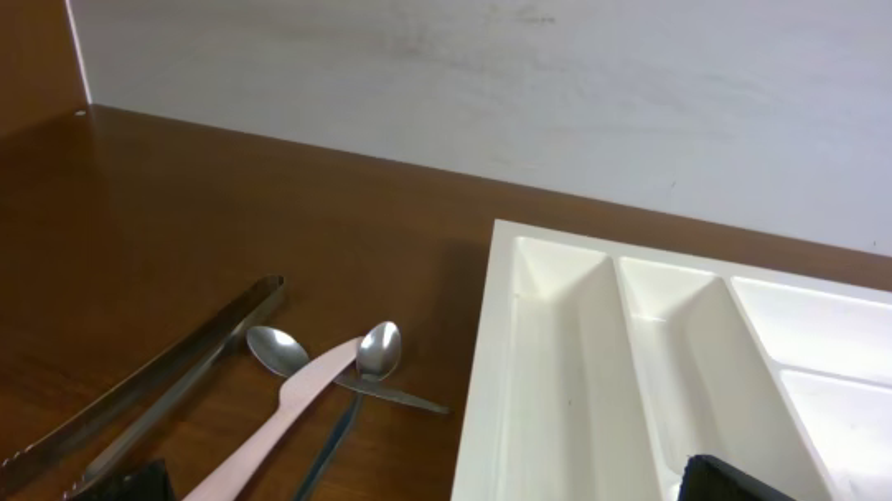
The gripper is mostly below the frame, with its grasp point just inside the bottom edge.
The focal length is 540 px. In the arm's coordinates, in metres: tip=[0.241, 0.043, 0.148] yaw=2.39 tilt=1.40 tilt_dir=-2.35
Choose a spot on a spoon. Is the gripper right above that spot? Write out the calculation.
Spoon: at (383, 345)
Spot straight below the gripper: below the picture
Error right in the picture ≈ -0.012 m
Error up in the picture ≈ 0.193 m
Picture right, in the arm's axes = (cos(yaw), sin(yaw)) = (cos(2.39), sin(2.39)) = (-0.731, 0.683)
Picture up, in the arm's axes = (-sin(yaw), cos(yaw)) = (-0.683, -0.731)
Move = error right × picture right + error up × picture up = -0.012 × (-0.731, 0.683) + 0.193 × (-0.683, -0.731) = (-0.123, -0.149) m
Goal = tip + move = (0.241, 0.043) + (-0.123, -0.149) = (0.118, -0.106) m
Length of the move = √((-0.123)² + (-0.149)²) = 0.193 m
Lined up (within 0.02 m)? 0.193 ≥ 0.02, so no
